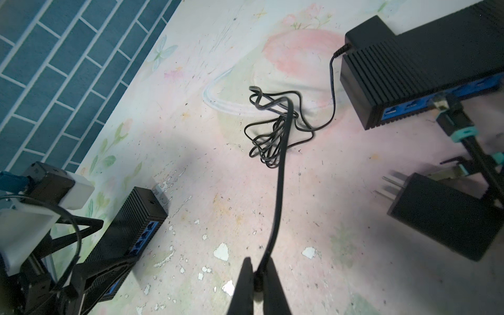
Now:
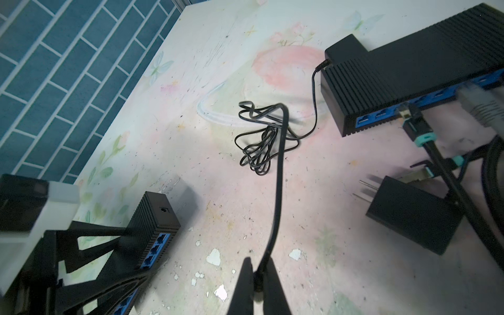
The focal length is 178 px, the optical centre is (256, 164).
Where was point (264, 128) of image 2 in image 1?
[276, 118]
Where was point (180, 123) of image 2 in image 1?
[185, 111]
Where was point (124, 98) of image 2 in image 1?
[126, 85]
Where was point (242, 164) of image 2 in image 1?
[251, 155]
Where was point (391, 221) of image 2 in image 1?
[419, 223]
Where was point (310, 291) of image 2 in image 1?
[325, 291]
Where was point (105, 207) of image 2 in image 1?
[109, 196]
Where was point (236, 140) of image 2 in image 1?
[246, 130]
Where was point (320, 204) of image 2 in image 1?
[336, 200]
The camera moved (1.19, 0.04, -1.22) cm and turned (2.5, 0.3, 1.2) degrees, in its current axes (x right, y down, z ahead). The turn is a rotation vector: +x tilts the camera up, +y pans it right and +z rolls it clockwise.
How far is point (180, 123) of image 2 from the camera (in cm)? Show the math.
Same point in image 1: (185, 111)
Lens distortion: small
Without the rotation = (185, 111) rotated by (-2.5, -0.3, -1.2) degrees = (184, 121)
Shift in x = 184 - 180 = 4 px, too small to triangulate
Estimated depth ≈ 34.4 cm
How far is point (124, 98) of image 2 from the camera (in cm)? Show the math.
Same point in image 1: (126, 85)
Lens distortion: small
Without the rotation = (126, 85) rotated by (-2.5, -0.3, -1.2) degrees = (125, 97)
Shift in x = 125 - 124 = 1 px, too small to triangulate
Estimated depth ≈ 54.3 cm
